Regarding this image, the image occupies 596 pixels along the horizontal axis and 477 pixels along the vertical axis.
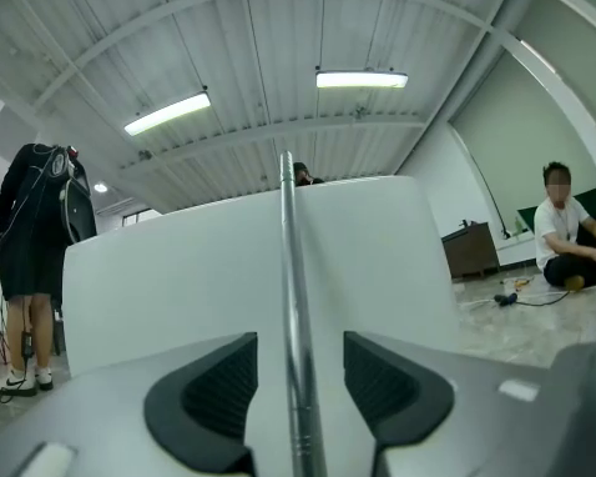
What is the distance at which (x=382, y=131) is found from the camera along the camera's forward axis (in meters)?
2.928

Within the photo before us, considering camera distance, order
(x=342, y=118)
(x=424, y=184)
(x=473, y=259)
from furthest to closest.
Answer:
(x=424, y=184), (x=342, y=118), (x=473, y=259)

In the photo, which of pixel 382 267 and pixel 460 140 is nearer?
pixel 382 267

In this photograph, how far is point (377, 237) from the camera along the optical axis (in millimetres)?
220

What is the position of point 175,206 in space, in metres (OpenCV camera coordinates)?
(-2.881, -0.761, 3.975)

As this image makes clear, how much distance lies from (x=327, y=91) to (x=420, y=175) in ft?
8.001

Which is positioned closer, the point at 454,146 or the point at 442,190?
the point at 454,146

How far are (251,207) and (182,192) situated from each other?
13.828 ft

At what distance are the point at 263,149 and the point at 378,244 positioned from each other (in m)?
3.225

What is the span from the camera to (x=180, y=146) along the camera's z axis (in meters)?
2.498

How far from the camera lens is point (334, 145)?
316.0 cm

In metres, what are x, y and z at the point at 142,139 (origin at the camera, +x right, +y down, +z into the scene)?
(-2.260, -1.457, 2.130)

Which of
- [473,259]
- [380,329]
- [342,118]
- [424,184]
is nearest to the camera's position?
[380,329]

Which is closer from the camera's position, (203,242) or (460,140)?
(203,242)

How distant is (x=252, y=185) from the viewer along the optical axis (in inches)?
153.57

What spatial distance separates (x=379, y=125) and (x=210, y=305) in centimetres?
332.0

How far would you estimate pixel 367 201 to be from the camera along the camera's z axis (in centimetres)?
23.2

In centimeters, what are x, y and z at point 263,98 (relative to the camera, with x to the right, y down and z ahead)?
(-44.8, -180.2, 209.2)

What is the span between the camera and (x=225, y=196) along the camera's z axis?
408.3cm

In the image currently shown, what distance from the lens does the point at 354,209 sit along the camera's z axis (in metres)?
0.229

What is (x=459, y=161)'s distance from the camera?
7.447 ft

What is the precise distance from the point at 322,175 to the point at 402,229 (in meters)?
4.025

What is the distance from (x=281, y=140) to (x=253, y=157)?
599 millimetres
